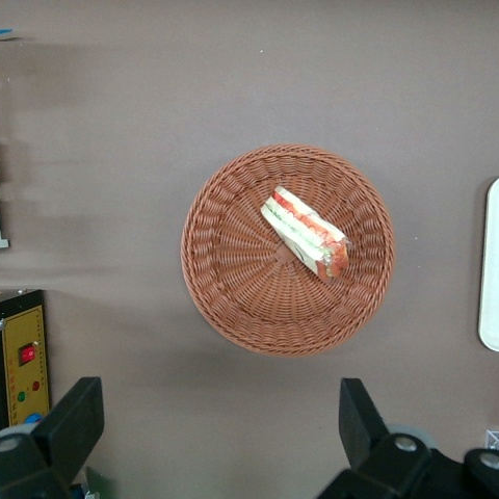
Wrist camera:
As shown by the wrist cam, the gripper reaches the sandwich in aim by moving up.
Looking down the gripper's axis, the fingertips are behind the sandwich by 343 mm.
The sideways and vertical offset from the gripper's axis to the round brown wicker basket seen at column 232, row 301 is 18 mm to the left and 89 mm down.
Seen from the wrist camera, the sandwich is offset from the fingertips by 78 mm to the right.
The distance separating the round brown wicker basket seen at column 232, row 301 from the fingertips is 436 mm.
